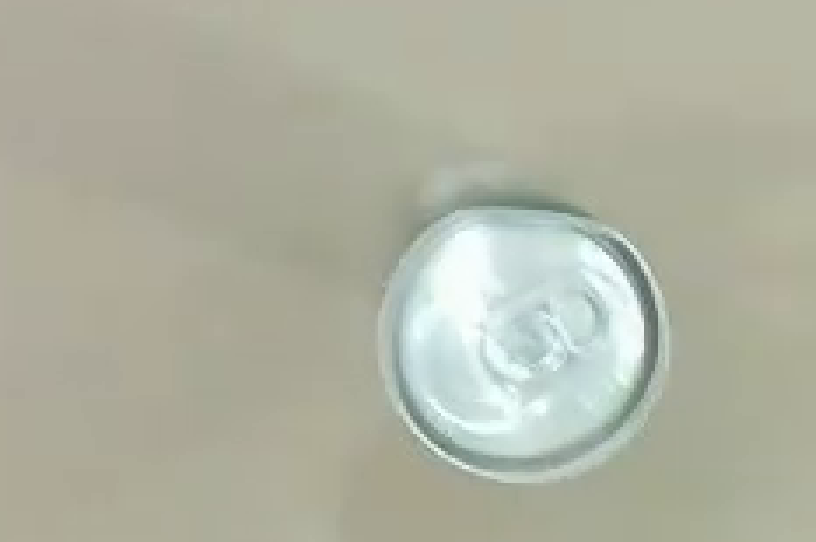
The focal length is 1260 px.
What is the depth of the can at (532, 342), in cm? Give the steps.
Actual size ≈ 8.3 cm
Opposite edges: (379, 342), (667, 342)
Size in pixels = 667 - 379 = 288 px
Depth = focal length · actual size / size in pixels = 1260 · 8.3 / 288 = 36.3 cm
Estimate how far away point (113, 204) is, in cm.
34.4
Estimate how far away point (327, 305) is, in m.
0.35
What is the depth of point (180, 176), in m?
0.34
